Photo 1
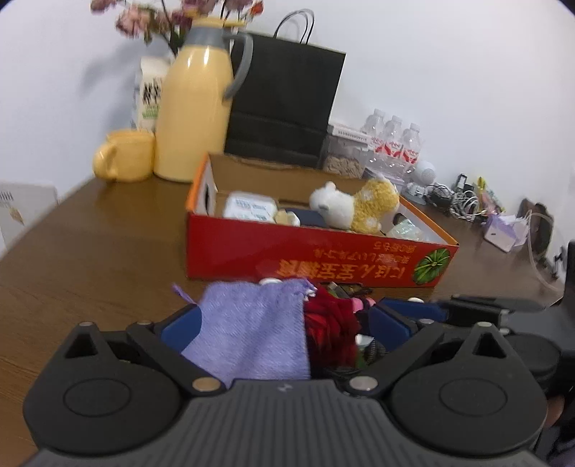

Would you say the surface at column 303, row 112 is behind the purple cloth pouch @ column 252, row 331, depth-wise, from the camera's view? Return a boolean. true
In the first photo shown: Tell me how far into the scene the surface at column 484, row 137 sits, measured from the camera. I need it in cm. 73.7 cm
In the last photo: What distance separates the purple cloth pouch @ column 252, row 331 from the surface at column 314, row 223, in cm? 20.0 cm
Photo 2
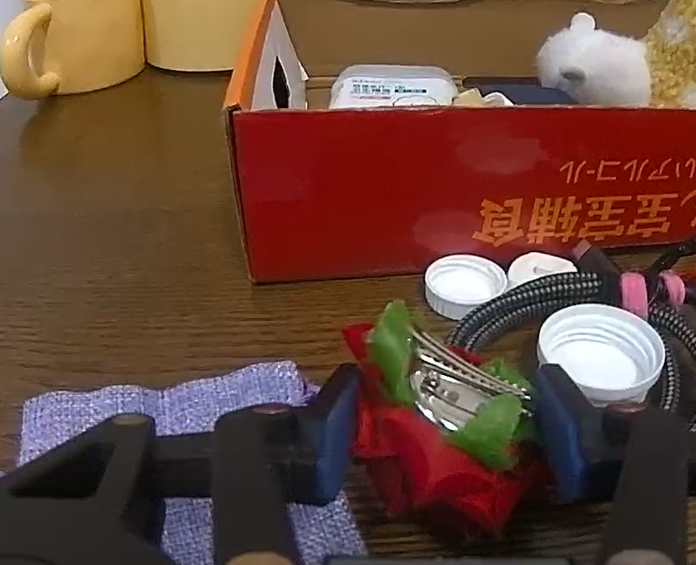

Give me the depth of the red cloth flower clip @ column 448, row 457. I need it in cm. 12.9 cm
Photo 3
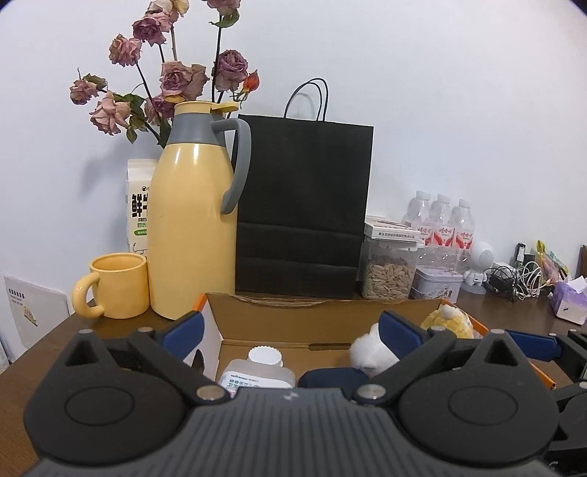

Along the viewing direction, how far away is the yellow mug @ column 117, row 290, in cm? 32.8 cm
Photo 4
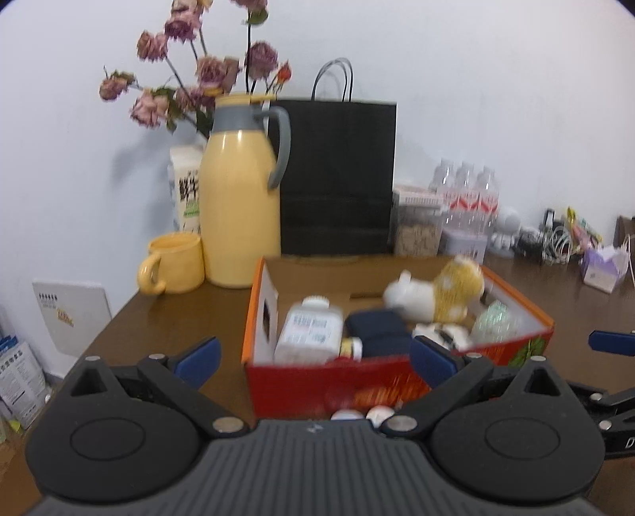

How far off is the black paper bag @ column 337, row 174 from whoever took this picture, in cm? 56.8 cm
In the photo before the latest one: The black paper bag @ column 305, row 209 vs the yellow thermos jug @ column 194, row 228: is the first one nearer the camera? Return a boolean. false
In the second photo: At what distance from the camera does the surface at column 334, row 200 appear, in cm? 23.0 cm
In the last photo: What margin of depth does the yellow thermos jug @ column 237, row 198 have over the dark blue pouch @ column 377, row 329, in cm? 9.7 cm
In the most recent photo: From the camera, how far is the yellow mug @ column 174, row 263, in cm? 43.6 cm
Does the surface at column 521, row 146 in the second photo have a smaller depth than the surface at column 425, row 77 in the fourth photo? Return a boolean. true
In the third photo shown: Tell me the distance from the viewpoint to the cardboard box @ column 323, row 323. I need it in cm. 33.4 cm
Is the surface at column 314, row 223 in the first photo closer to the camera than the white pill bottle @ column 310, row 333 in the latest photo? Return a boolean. false
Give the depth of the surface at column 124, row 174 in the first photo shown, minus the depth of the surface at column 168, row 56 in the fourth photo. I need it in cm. -12.8 cm
